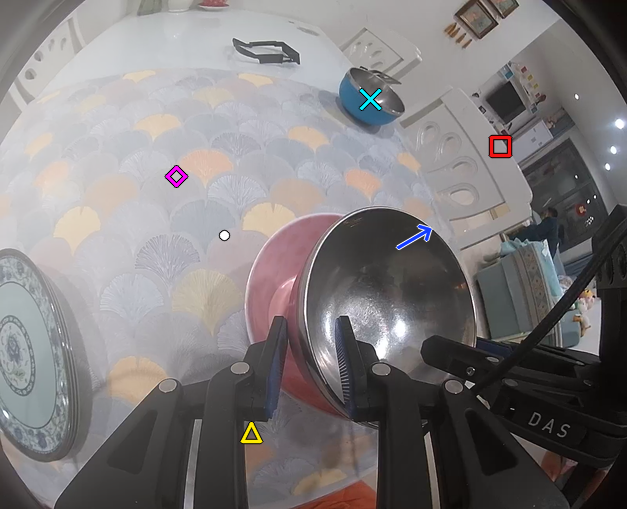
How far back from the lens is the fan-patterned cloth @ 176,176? 19.5 cm
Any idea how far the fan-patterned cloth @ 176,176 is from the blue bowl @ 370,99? 28.8 cm
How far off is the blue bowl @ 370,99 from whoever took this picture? 29.3 cm
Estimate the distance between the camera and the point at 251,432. 14.7 cm
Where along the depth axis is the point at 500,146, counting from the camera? 32.3 cm
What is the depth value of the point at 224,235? 19.7 cm
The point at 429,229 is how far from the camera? 14.1 cm
